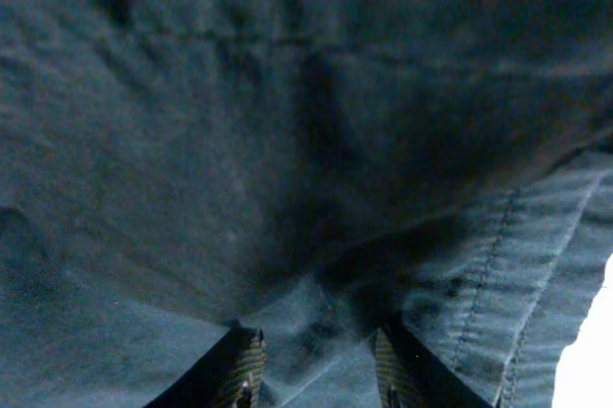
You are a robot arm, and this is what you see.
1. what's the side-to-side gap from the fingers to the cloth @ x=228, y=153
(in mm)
left 20 millimeters
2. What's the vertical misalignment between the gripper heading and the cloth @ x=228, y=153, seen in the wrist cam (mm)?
up 47 millimeters
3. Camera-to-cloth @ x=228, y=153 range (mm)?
around 83 millimeters
